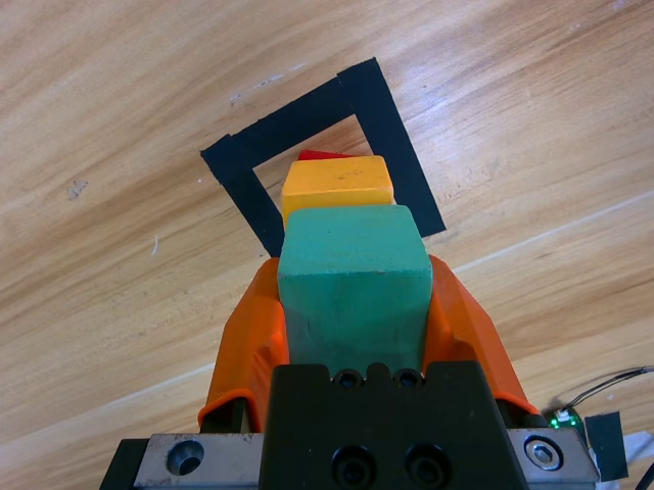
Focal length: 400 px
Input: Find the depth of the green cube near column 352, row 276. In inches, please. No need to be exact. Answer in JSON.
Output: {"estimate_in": 4}
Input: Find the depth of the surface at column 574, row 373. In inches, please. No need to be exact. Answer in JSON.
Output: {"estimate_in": 11}
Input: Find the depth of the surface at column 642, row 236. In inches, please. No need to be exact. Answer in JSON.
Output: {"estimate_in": 9}
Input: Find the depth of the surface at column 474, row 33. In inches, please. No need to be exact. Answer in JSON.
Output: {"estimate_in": 7}
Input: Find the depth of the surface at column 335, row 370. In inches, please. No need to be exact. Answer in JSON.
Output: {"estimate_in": 5}
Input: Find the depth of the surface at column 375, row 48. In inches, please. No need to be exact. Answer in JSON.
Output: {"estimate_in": 7}
